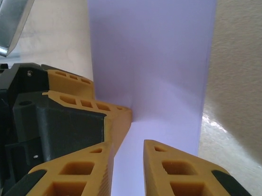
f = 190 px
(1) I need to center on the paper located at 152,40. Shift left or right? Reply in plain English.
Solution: From the hand's current position, the paper located at 152,40 is to the right.
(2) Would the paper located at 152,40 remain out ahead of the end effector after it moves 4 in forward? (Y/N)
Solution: N.
